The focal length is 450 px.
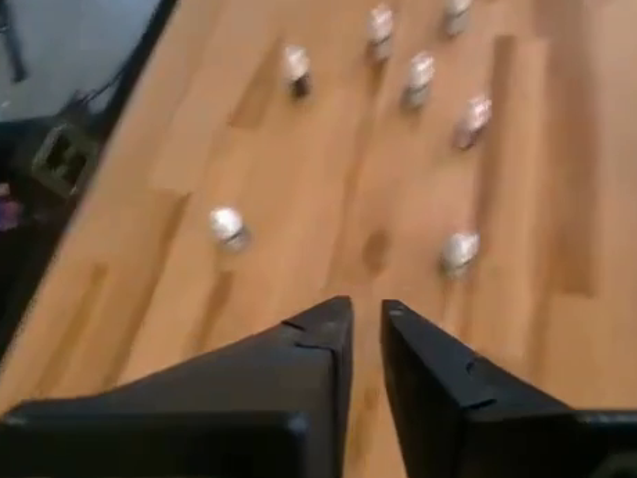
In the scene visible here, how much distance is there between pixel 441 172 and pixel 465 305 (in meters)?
0.106

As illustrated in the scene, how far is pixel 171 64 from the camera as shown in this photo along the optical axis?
431 mm

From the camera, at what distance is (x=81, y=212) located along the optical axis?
1.241ft

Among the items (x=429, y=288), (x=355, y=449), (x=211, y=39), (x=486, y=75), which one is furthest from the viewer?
(x=211, y=39)

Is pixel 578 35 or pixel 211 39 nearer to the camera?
pixel 578 35

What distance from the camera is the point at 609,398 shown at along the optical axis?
10.55 inches

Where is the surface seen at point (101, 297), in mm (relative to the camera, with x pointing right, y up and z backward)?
(-165, -44, -344)

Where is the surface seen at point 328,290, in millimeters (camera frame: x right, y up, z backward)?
(8, -37, -321)

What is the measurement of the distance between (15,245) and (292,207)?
246 millimetres

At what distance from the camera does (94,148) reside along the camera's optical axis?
1.287 ft

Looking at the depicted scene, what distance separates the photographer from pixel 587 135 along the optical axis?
0.341 metres

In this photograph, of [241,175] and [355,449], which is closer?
[355,449]

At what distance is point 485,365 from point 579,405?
0.834 feet

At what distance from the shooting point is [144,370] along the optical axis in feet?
1.038

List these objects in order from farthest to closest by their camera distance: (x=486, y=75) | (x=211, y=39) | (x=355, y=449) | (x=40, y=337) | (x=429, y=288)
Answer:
(x=211, y=39)
(x=486, y=75)
(x=40, y=337)
(x=429, y=288)
(x=355, y=449)

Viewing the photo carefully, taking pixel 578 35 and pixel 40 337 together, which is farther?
pixel 578 35

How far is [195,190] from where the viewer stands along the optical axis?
1.215 feet

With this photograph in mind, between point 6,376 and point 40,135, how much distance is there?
182mm

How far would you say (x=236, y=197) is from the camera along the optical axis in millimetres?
363

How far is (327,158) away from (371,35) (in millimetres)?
137

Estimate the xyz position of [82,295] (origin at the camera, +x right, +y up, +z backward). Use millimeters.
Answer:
(-181, -44, -347)

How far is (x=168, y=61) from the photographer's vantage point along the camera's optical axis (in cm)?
43.3

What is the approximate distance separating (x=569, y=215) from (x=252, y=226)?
0.770 ft
